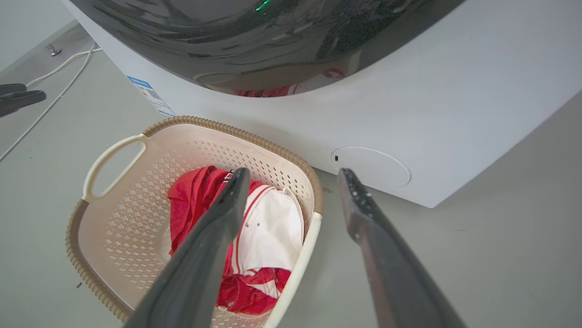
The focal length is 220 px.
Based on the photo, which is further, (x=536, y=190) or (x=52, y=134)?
(x=52, y=134)

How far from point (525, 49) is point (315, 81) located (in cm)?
14.8

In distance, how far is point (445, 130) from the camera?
233 millimetres

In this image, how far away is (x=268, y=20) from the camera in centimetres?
17.0

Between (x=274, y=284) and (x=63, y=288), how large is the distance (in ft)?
1.338

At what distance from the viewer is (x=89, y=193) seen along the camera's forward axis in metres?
0.312

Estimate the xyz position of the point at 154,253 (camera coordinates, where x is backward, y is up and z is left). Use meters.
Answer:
(-0.389, -0.159, 0.237)

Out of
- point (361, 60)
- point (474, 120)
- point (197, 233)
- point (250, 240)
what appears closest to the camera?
point (197, 233)

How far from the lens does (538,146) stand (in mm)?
434

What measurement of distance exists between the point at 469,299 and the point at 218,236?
42.4 centimetres

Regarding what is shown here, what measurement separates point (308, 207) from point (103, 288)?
0.264m

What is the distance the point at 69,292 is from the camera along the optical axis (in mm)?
383

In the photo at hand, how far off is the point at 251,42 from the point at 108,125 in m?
0.637

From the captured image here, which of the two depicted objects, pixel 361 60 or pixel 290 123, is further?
pixel 290 123

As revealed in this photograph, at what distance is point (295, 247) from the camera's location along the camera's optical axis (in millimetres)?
310

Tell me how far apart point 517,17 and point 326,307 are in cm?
38.9

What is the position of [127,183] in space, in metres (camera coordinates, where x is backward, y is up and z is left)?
(-0.363, -0.035, 0.265)

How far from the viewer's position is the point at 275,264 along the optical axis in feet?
0.985

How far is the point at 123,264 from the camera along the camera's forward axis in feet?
1.049

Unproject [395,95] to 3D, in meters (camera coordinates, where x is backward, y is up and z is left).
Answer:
(-0.224, 0.067, -0.106)

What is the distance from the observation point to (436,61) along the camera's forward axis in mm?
178

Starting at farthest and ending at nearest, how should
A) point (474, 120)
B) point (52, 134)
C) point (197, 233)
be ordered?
point (52, 134) → point (474, 120) → point (197, 233)
